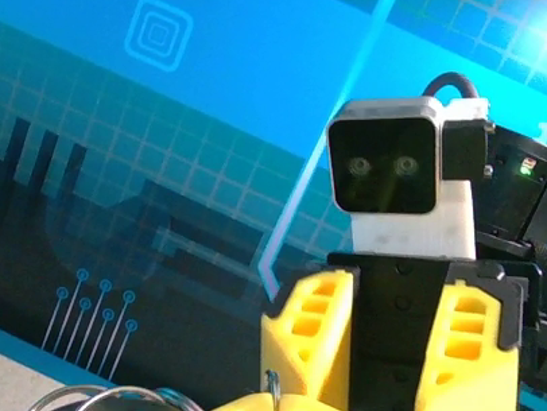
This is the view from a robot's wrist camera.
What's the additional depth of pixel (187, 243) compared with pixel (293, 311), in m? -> 0.530 meters
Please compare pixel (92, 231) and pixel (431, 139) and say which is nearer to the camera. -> Pixel (431, 139)
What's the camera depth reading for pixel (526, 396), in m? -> 0.697 meters
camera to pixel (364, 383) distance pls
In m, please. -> 0.217 meters
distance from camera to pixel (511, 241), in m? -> 0.276 meters
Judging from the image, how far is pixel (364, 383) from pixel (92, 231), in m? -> 0.584 meters
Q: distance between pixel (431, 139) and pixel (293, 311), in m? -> 0.081 meters
